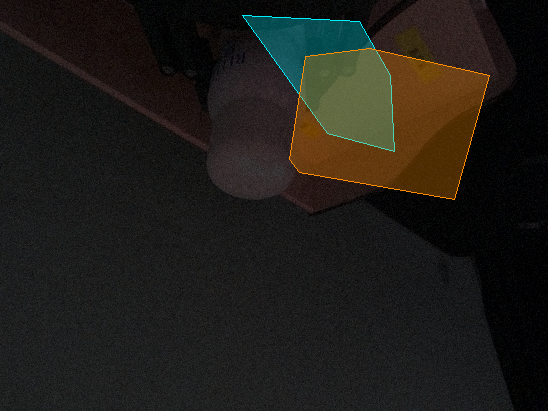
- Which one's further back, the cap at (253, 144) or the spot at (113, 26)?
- the spot at (113, 26)
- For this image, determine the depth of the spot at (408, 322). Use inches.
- about 21.5 in
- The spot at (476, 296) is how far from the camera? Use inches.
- about 32.3 in
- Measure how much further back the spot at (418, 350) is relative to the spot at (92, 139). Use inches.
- about 10.1 in
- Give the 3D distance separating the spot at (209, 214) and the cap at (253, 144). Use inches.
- about 9.2 in
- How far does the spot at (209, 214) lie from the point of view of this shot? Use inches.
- about 13.3 in
